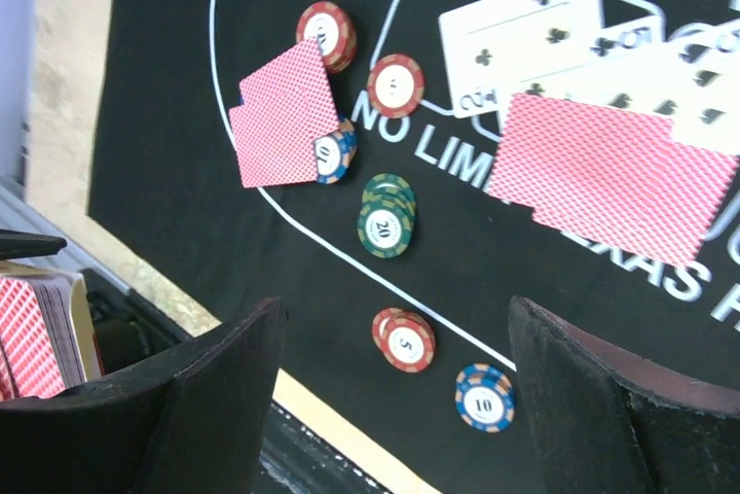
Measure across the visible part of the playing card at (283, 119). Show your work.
True span: about 8.7 cm
Edge pixels: (272, 61), (296, 182)
Span in pixels = sqrt((296 - 272)^2 + (182 - 61)^2) = 123 px
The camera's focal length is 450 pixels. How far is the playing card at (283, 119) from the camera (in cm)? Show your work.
Distance from the camera = focal length * true span / span in pixels = 450 * 8.7 / 123 = 31.8 cm
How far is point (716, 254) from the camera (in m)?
0.24
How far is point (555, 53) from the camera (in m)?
0.25
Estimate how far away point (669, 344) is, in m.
0.26
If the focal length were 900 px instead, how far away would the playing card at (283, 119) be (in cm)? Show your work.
Distance from the camera = focal length * true span / span in pixels = 900 * 8.7 / 123 = 63.7 cm
